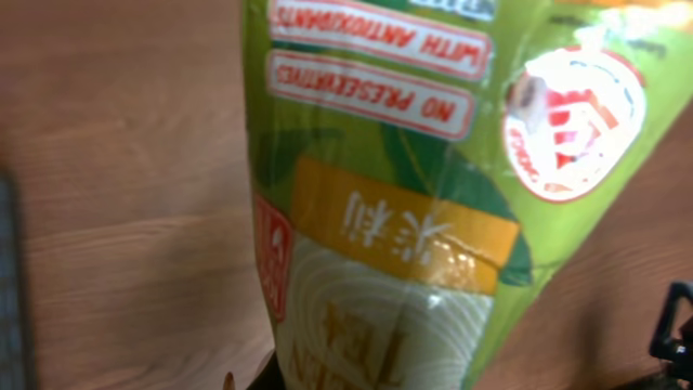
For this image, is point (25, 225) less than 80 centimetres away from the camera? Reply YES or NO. YES.
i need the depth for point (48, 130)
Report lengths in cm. 39.8 centimetres.
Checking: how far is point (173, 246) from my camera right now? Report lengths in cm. 41.9 centimetres.
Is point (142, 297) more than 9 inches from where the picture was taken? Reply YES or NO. YES.
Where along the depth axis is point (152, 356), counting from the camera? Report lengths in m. 0.404 metres.
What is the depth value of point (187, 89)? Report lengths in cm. 43.7 centimetres.
